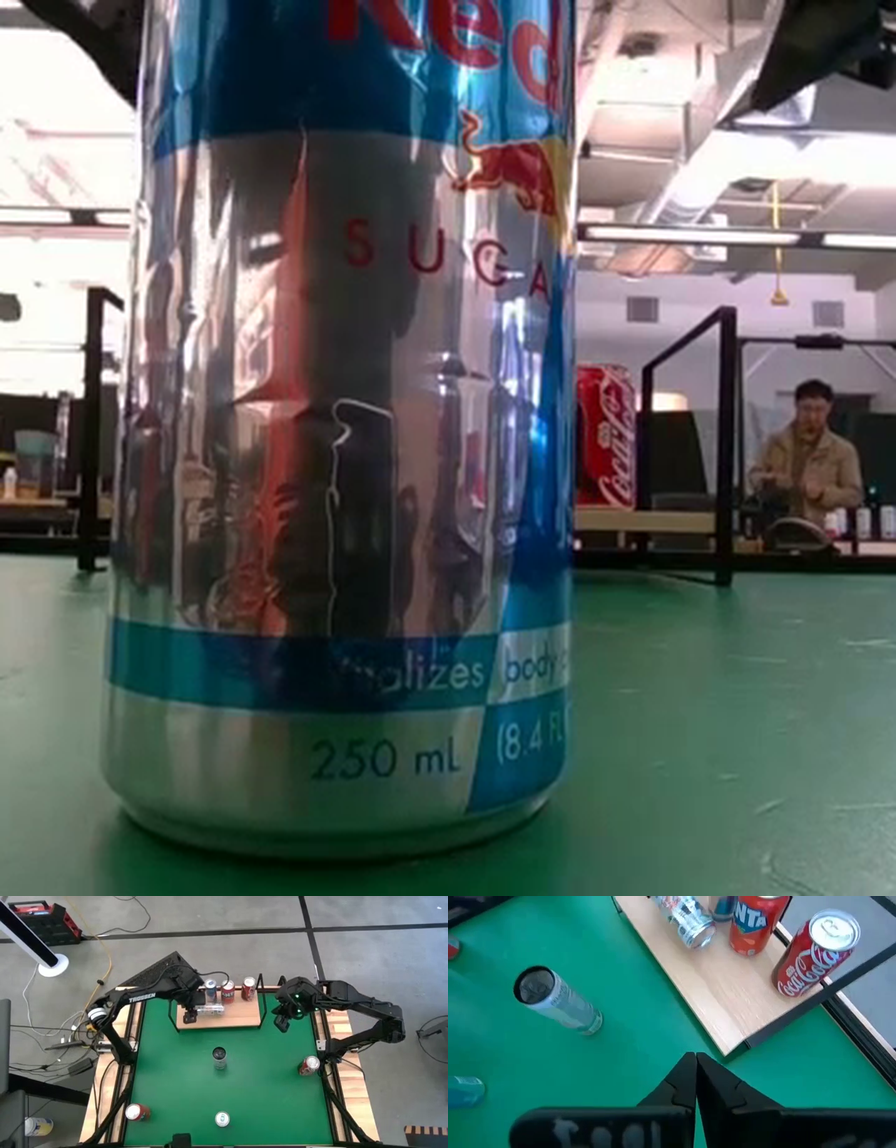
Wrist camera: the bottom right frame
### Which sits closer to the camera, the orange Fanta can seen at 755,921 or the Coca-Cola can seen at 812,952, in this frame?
Coca-Cola can

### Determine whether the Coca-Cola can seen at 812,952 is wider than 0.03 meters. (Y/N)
Y

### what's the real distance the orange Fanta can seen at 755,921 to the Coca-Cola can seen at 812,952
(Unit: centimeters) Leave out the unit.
8.9

